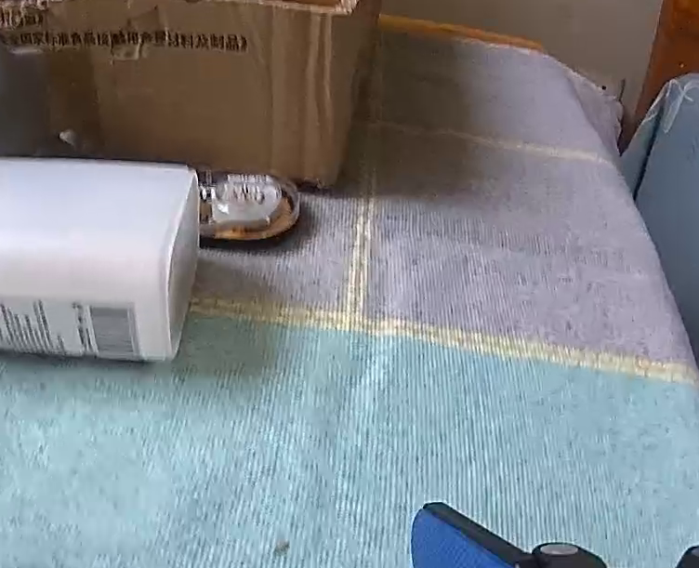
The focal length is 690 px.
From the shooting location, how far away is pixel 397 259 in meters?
0.251

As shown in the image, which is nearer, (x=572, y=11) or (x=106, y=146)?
(x=106, y=146)

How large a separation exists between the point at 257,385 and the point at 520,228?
0.453ft

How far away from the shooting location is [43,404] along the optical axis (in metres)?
0.178

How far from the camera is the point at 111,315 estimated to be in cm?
17.6

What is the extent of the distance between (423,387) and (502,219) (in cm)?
10.6

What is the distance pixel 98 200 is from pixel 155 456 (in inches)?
2.96

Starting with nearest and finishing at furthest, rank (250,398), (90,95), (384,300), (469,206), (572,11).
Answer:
(250,398)
(384,300)
(90,95)
(469,206)
(572,11)

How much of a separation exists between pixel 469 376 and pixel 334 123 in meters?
0.107

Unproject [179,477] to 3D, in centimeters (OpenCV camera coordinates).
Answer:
(-4.2, 4.9, 16.6)

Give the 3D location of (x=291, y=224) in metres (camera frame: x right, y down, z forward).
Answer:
(-0.021, -0.022, 0.251)

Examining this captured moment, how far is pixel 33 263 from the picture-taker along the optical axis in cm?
17.1

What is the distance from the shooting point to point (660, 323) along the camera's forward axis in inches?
9.58

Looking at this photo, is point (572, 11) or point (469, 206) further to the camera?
point (572, 11)

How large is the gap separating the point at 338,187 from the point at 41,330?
0.144 m

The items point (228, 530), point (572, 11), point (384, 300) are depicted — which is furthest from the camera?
point (572, 11)

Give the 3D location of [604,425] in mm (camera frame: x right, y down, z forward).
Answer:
(80, 41, 200)

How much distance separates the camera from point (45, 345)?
18.2 centimetres

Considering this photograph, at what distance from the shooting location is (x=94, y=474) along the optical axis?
163mm

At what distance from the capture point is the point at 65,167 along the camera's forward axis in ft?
0.660

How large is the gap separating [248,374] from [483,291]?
0.092 meters

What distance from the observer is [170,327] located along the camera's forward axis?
0.183 metres

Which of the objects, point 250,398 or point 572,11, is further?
point 572,11
